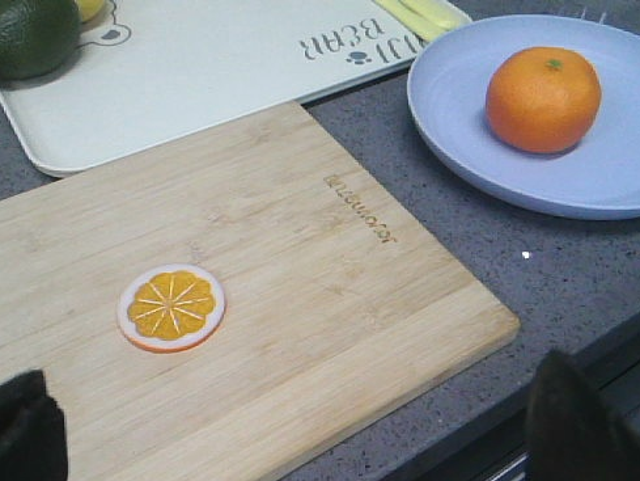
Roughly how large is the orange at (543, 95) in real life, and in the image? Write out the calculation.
Real size ≈ 6.8 cm
Endpoints: (543, 47), (543, 152)
Size in pixels = 152 - 47 = 105 px
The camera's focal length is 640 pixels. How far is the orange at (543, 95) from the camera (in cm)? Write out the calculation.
Distance = focal length * real size / size in pixels = 640 * 6.8 / 105 = 41.4 cm
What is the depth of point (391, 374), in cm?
32.7
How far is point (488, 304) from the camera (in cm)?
35.3
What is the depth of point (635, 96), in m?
0.494
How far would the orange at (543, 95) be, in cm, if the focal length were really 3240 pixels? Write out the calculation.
Distance = focal length * real size / size in pixels = 3240 * 6.8 / 105 = 209.8 cm
